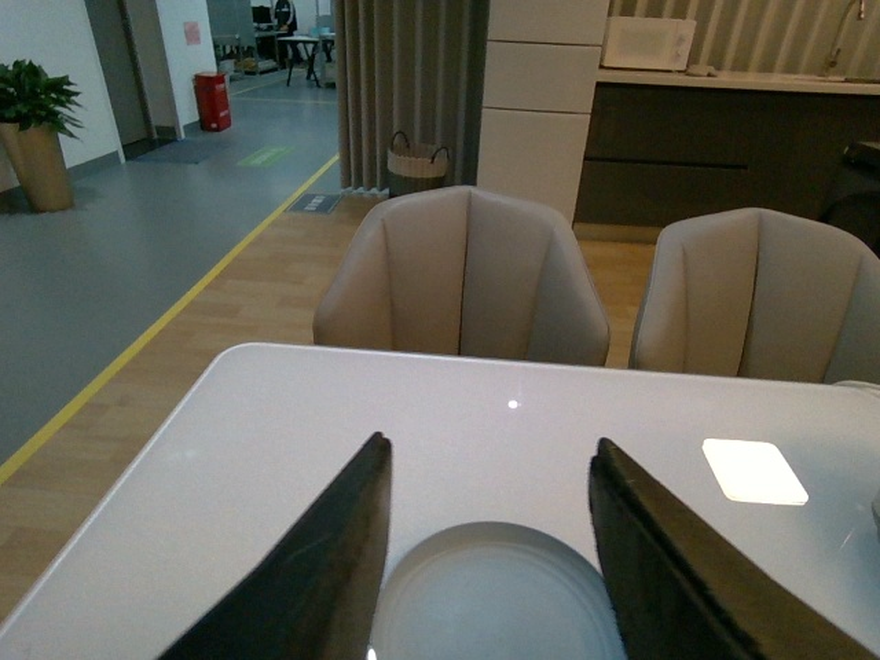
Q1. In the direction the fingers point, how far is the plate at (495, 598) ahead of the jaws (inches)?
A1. 8.0 in

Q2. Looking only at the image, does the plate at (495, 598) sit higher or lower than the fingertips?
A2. lower

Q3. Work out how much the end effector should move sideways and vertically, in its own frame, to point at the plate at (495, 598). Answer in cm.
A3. 3.7 cm to the right, 33.9 cm down

